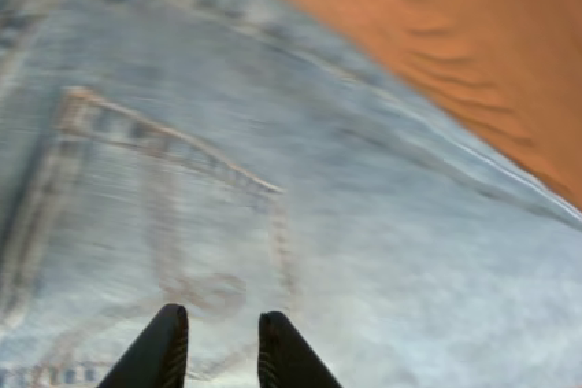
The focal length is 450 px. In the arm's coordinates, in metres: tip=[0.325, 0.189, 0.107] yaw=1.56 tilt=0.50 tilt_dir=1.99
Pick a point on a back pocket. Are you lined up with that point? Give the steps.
Back pocket: pixel (149, 224)
Going straight down, the gripper lands at: (105, 185)
Gap right in the image ~ 0.019 m
Gap up in the image ~ -0.022 m
Image right, in the arm's axes = (cos(yaw), sin(yaw)) = (cos(1.56), sin(1.56)) = (0.011, 1.000)
Image up, in the arm's axes = (-sin(yaw), cos(yaw)) = (-1.000, 0.011)
Move = gap right * image right + gap up * image up = 0.019 * (0.011, 1.000) + (-0.022) * (-1.000, 0.011) = (0.022, 0.019) m
Goal = tip + move = (0.325, 0.189) + (0.022, 0.019) = (0.347, 0.208) m
Length of the move = sqrt(0.022**2 + 0.019**2) = 0.029 m
Lined up (within 0.02 m)? 0.029 >= 0.02, so no
